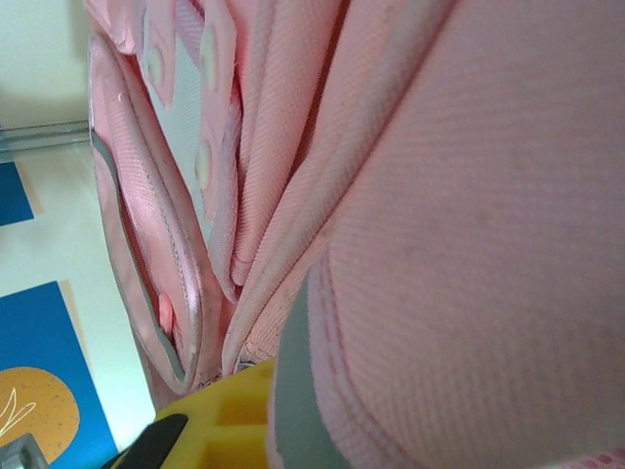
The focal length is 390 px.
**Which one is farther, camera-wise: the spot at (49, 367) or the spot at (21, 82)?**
The spot at (49, 367).

